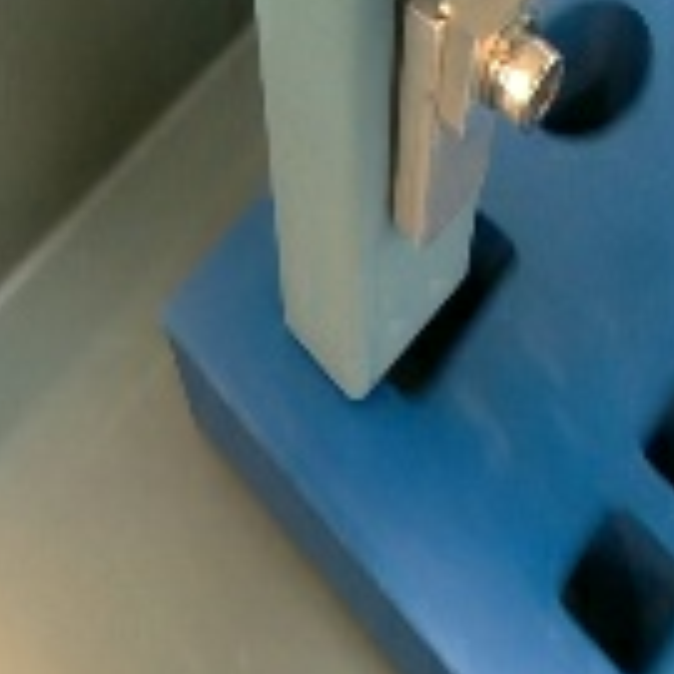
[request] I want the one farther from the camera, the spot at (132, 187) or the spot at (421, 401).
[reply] the spot at (132, 187)
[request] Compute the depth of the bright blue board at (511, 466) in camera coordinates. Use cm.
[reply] 17.4cm
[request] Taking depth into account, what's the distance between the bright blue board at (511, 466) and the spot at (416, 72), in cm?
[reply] 8.1cm
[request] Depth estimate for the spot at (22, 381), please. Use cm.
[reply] 23.7cm
